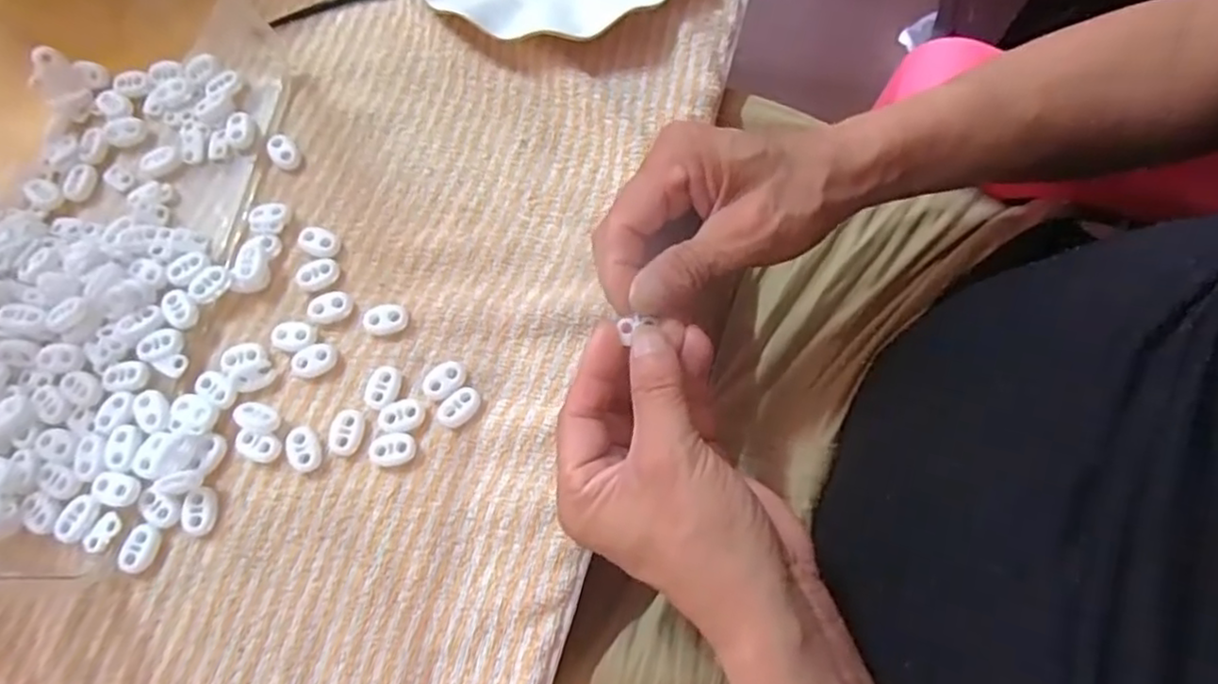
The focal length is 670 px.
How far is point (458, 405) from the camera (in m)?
0.328
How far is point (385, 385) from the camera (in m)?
0.333
